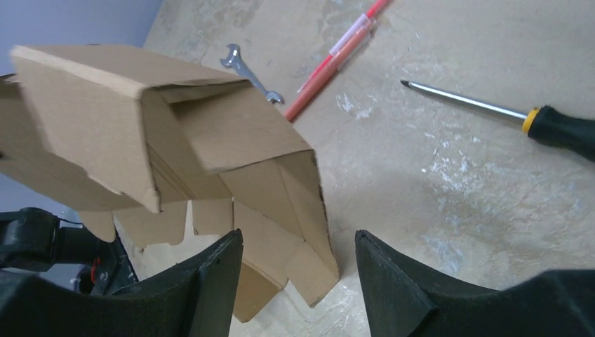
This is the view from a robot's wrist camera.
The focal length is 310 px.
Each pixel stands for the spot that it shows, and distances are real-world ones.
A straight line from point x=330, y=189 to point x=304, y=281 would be 0.085 m long.
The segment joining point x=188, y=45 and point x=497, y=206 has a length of 0.539 m.
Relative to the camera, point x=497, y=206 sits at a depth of 0.196 m.
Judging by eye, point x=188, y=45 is 0.541 m from the camera.
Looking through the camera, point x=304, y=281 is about 0.271 m away.
